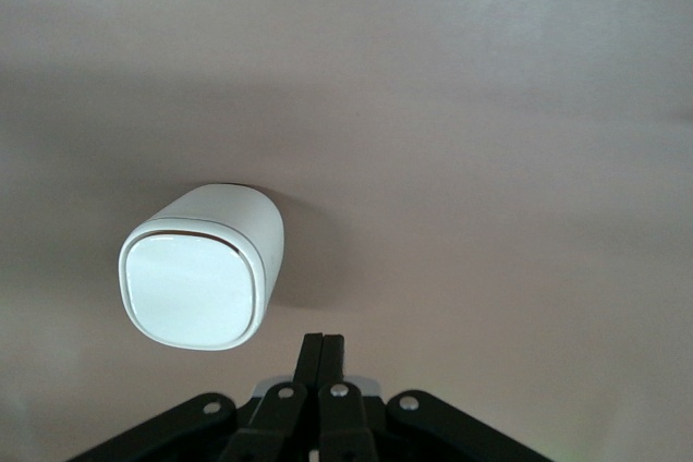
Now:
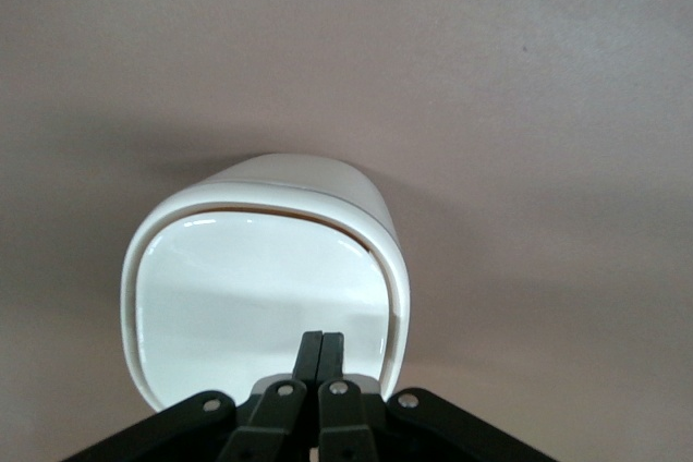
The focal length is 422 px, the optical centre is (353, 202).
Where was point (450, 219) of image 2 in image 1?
[327, 219]
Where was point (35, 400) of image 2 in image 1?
[78, 338]
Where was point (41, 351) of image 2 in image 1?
[79, 307]
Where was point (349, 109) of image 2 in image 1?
[256, 153]
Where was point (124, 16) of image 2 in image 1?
[113, 102]
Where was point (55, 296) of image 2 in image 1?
[84, 272]
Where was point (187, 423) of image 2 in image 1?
on the gripper
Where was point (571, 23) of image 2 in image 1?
[388, 97]
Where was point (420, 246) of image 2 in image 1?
[310, 236]
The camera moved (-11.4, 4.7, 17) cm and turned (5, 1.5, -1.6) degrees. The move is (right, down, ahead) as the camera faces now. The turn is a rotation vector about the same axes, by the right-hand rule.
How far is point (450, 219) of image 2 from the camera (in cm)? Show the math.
Match in image 1: (327, 219)
Lens distortion: small
With the camera's turn undone = (327, 219) rotated by (-5, -1.5, 1.6) degrees = (315, 255)
Shift in x = 315 - 450 = -135 px
Pixels from centre = 315 - 353 = -38 px
Depth = (focal length · move right - pixels from centre · move ahead) / shift = (422 · (-11.4) - (-38) · 17) / (-135) = (-4810.8 - (-646)) / (-135) = -4164.8 / (-135) = 30.9 cm
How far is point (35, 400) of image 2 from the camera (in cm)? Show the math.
Match in image 1: (78, 338)
Lens distortion: small
With the camera's turn undone = (78, 338) rotated by (-5, -1.5, 1.6) degrees = (48, 374)
Shift in y = 374 - 400 = -26 px
Pixels from centre = 374 - 202 = 172 px
Depth = (focal length · move down - pixels from centre · move ahead) / shift = (422 · 4.7 - 172 · 17) / (-26) = (1983.4 - 2924) / (-26) = -940.6 / (-26) = 36.2 cm
